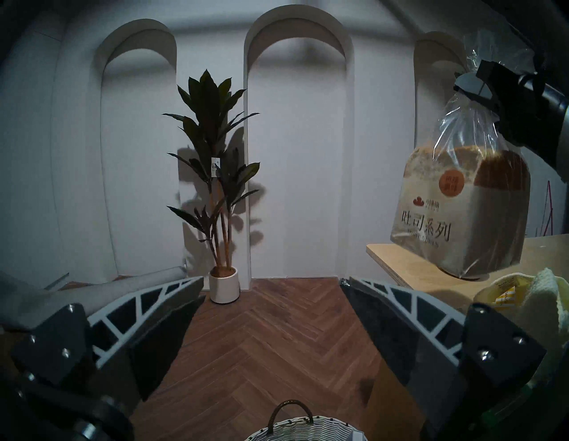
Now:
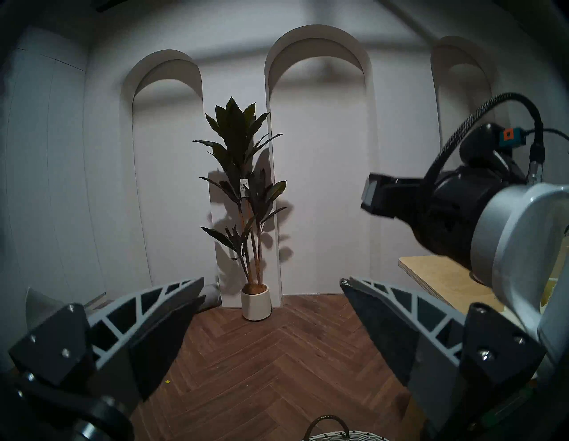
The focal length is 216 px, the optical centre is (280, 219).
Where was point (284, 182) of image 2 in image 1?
[257, 164]
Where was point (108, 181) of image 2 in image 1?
[72, 155]
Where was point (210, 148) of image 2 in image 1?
[180, 122]
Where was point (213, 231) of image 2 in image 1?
[181, 211]
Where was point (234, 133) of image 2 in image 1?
[207, 108]
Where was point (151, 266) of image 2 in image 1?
[115, 246]
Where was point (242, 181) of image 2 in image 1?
[213, 159]
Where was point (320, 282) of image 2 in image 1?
[289, 266]
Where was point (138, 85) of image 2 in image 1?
[111, 54]
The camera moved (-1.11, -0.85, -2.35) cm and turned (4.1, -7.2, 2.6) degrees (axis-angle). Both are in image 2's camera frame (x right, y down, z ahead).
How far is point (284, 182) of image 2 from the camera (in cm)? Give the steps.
Same point in image 1: (257, 164)
Lens distortion: small
With the camera's turn undone = (257, 164) rotated by (-4.1, 7.2, -2.6) degrees = (282, 181)
Parallax in x = 282 − 284 = -2 px, too small to triangulate
Estimated depth ≈ 152.7 cm
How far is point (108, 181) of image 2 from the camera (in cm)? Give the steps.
Same point in image 1: (72, 155)
Lens distortion: too large to triangulate
Estimated depth ≈ 171.8 cm
